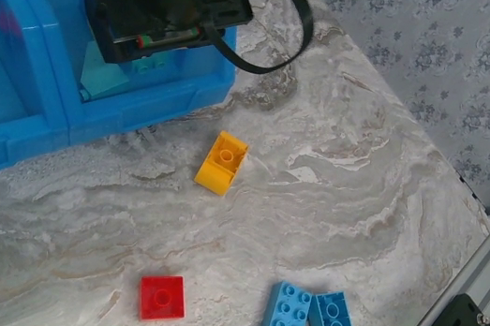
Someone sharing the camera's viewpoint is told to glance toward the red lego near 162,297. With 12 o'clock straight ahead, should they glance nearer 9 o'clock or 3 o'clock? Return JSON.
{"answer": "9 o'clock"}
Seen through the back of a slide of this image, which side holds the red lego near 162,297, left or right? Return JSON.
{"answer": "right"}
